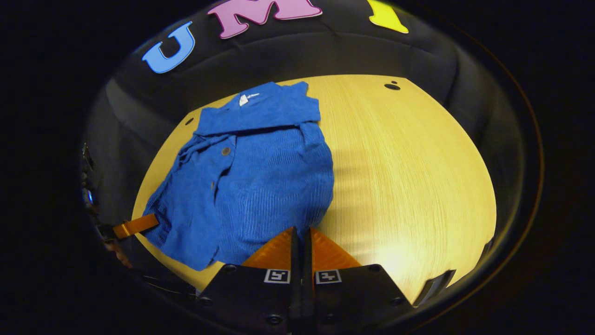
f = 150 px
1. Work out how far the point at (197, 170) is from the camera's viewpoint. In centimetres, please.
around 27.0 cm
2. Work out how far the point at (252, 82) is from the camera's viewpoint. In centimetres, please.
around 50.3 cm
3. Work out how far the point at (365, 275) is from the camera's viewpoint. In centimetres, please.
around 5.5 cm
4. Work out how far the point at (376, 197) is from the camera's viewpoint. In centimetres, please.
around 18.6 cm
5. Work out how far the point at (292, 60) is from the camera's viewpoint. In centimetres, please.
around 40.3 cm
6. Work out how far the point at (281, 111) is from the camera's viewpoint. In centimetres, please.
around 32.7 cm
